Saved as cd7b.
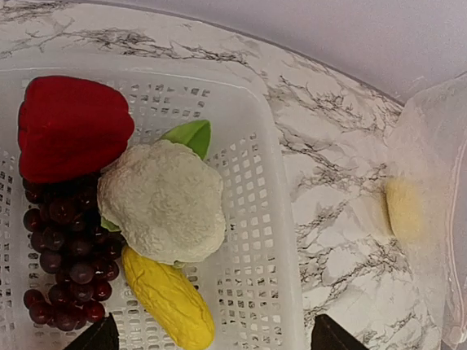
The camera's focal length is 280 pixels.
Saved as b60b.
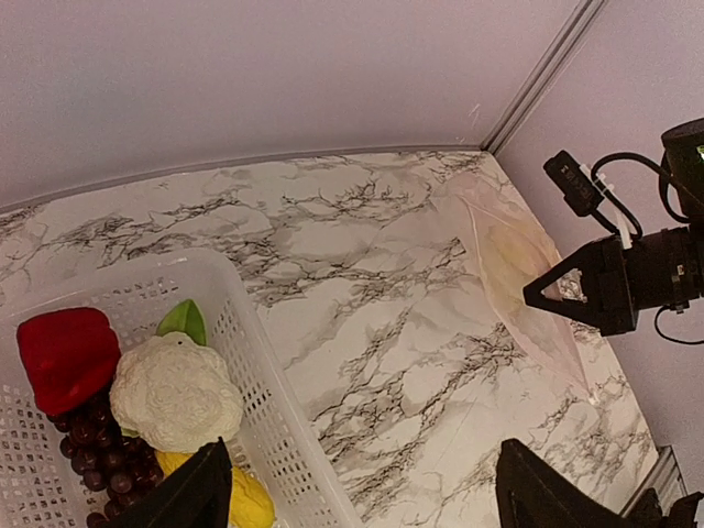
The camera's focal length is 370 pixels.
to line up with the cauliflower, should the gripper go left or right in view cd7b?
left
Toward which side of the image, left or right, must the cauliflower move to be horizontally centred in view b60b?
right
